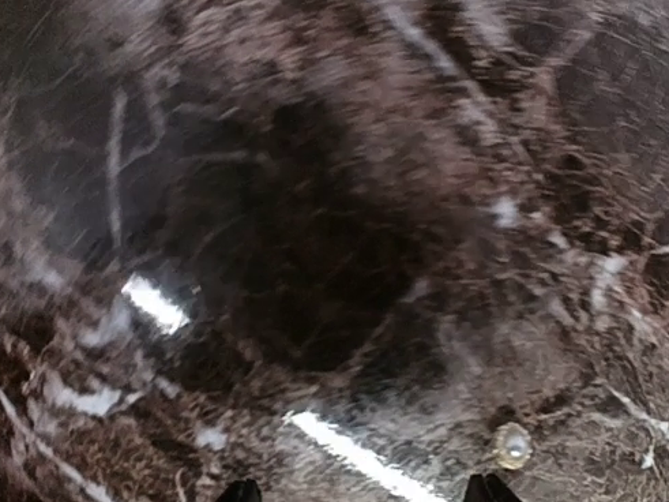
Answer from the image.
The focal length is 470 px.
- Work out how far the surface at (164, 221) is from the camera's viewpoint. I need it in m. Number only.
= 0.114
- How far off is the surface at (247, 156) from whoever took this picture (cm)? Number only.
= 11.4
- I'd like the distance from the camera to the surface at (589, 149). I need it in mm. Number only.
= 122
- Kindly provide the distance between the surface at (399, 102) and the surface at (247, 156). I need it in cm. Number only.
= 4.1
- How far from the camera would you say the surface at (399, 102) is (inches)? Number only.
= 4.5
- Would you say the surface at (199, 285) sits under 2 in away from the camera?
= No.
